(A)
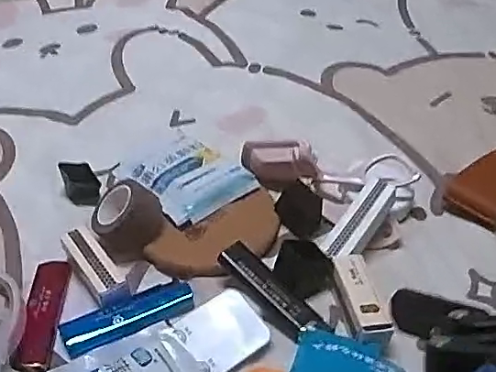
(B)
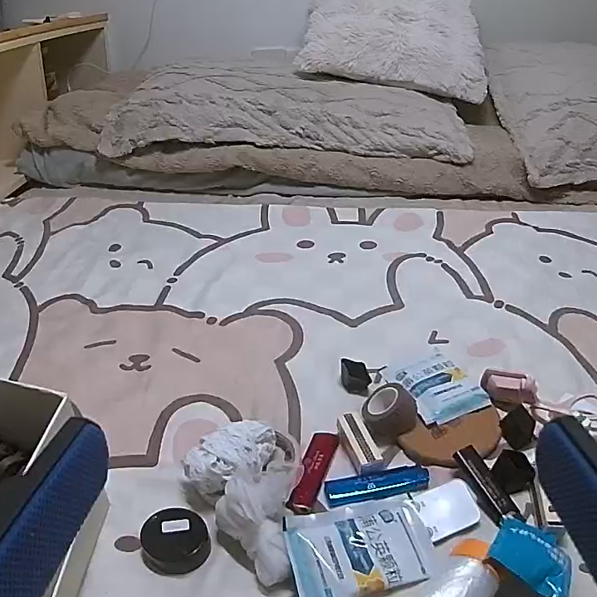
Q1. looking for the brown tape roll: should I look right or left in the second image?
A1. right

